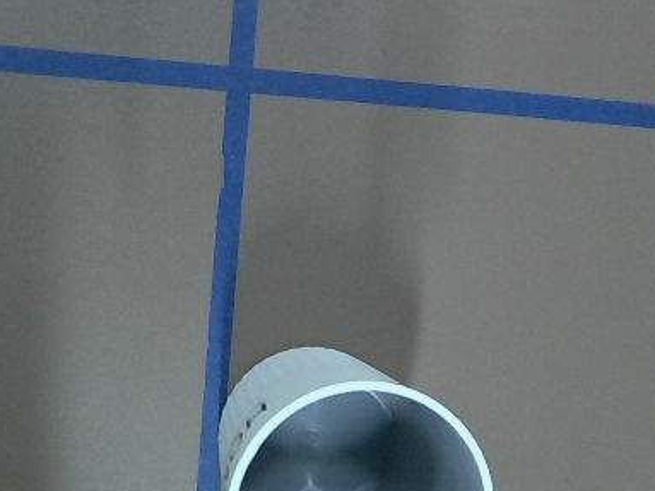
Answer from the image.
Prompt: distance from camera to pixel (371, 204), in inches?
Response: 13.1 inches

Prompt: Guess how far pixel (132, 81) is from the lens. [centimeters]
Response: 31.3 centimeters

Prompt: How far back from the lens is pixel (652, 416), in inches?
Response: 14.2 inches

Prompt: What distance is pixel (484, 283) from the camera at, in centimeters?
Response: 34.4 centimeters

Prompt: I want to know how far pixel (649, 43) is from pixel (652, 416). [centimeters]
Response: 16.0 centimeters

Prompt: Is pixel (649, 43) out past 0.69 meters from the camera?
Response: no

